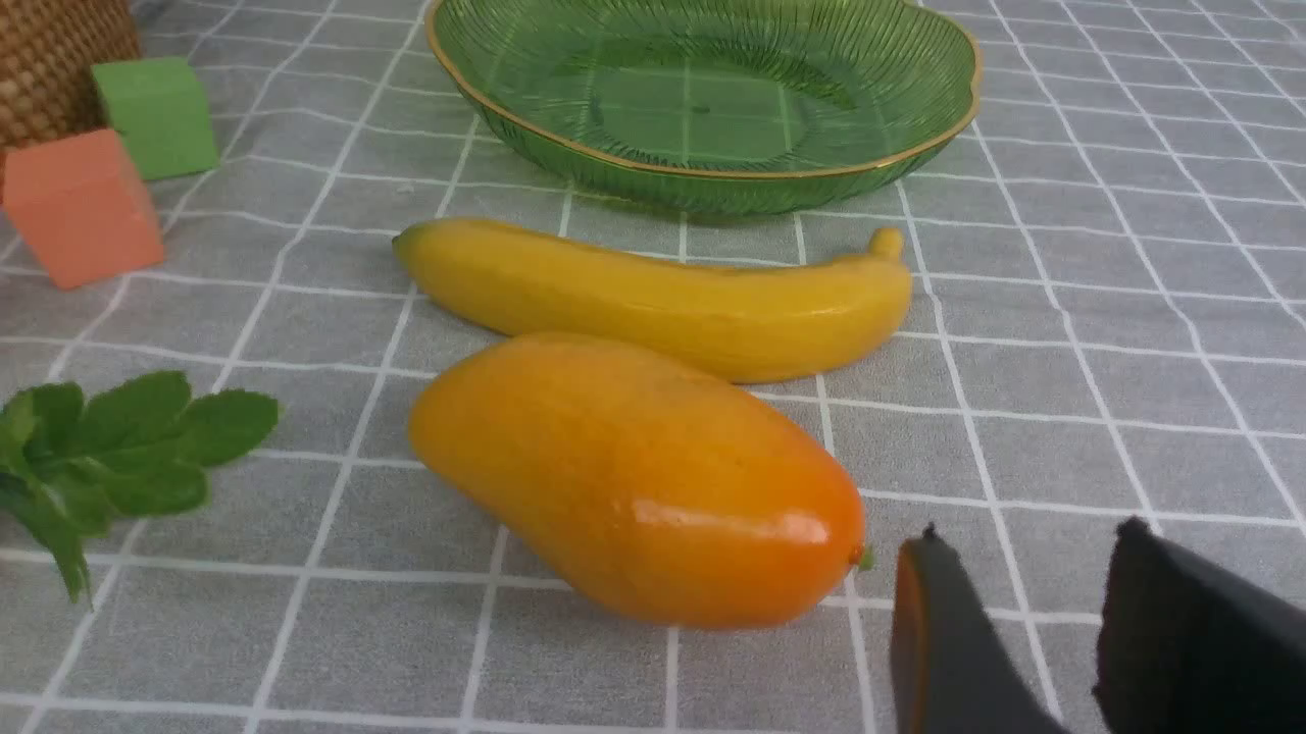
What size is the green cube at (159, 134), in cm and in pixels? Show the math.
Real size ≈ 4.5 cm
Opposite edges: (144, 59), (168, 177)
Apparent size = √((168 − 144)² + (177 − 59)²) = 120 px
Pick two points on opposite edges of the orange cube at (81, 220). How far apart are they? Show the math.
Real size ≈ 4.7 cm
Opposite edges: (58, 140), (99, 279)
Apparent size = √((99 − 58)² + (279 − 140)²) = 145 px
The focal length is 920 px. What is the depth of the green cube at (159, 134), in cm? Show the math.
Depth = focal length × real size ÷ apparent size = 920 × 4.5 ÷ 120 = 34.5 cm
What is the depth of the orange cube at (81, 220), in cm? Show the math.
Depth = focal length × real size ÷ apparent size = 920 × 4.7 ÷ 145 = 29.8 cm
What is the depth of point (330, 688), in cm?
22.0
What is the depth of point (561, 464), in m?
0.211
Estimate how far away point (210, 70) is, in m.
0.440
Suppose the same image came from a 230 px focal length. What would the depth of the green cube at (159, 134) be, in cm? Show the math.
Depth = focal length × real size ÷ apparent size = 230 × 4.5 ÷ 120 = 8.6 cm
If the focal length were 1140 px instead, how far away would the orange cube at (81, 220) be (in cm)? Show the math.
Depth = focal length × real size ÷ apparent size = 1140 × 4.7 ÷ 145 = 37.0 cm
